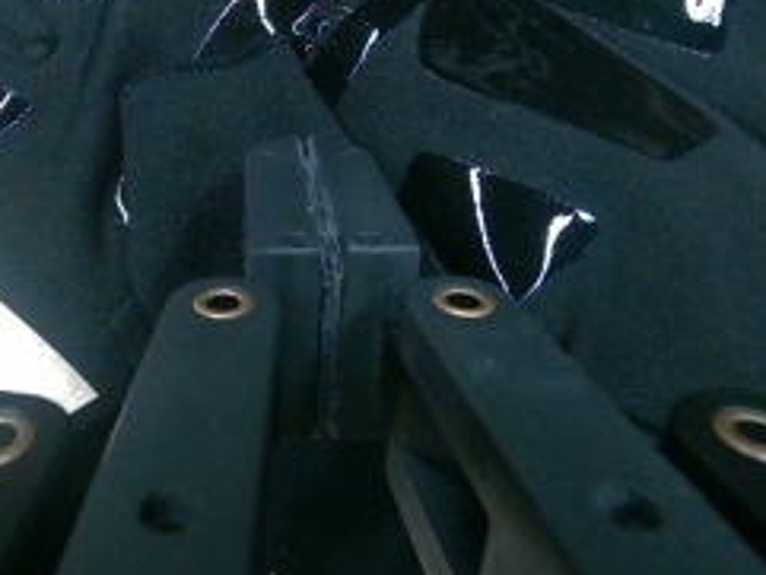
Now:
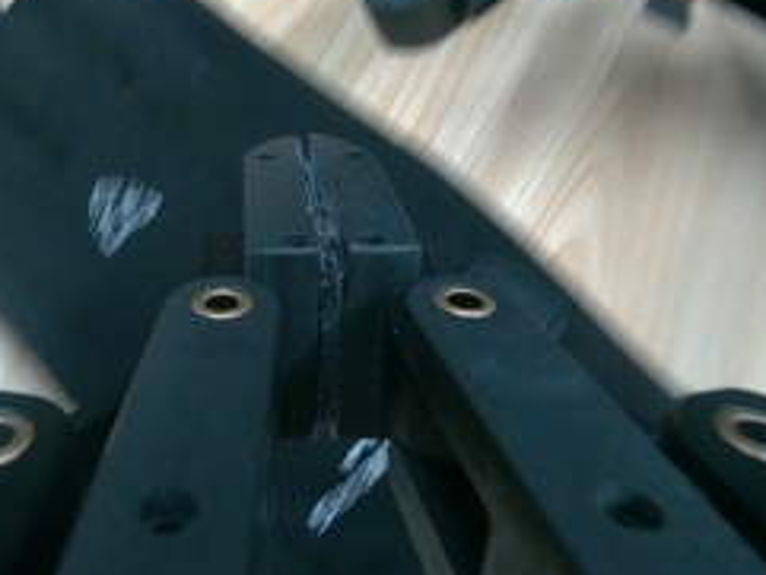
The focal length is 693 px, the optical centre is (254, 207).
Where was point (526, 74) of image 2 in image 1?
out of view
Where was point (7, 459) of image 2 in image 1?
on the gripper
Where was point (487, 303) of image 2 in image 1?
on the gripper
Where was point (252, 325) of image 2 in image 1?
on the gripper
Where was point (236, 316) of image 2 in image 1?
on the gripper
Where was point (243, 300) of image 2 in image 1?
on the gripper
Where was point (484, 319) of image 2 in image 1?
on the gripper
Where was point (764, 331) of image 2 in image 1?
out of view
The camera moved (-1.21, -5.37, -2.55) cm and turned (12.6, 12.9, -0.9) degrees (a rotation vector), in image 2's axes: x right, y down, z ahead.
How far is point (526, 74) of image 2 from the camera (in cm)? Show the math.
Match in image 1: out of view, so can't triangulate
Depth by eye ≈ 25.8 cm
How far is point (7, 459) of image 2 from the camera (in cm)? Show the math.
Match in image 1: it moves with the camera, so can't triangulate
Depth by eye ≈ 5.8 cm
